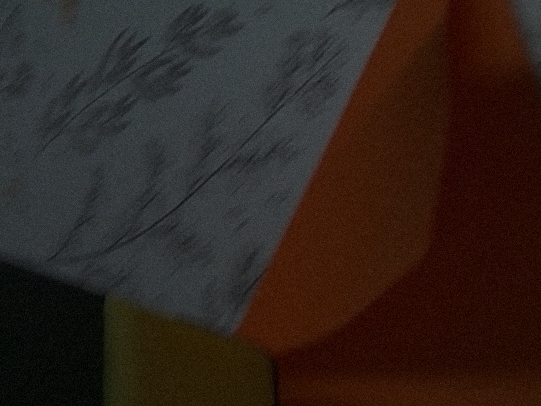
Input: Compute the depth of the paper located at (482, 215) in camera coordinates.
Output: About 12.2 centimeters
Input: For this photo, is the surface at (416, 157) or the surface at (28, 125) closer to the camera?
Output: The surface at (416, 157)
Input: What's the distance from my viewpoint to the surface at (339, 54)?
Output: About 14.7 centimeters
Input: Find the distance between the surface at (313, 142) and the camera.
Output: About 15.0 centimeters
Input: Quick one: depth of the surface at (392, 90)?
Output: About 13.6 centimeters
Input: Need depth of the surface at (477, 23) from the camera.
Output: About 12.5 centimeters
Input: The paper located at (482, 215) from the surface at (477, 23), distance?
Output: About 4.2 centimeters
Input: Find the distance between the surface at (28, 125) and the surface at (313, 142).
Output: About 14.0 centimeters
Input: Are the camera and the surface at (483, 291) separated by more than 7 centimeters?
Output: Yes
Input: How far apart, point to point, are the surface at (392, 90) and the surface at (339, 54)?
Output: About 2.0 centimeters
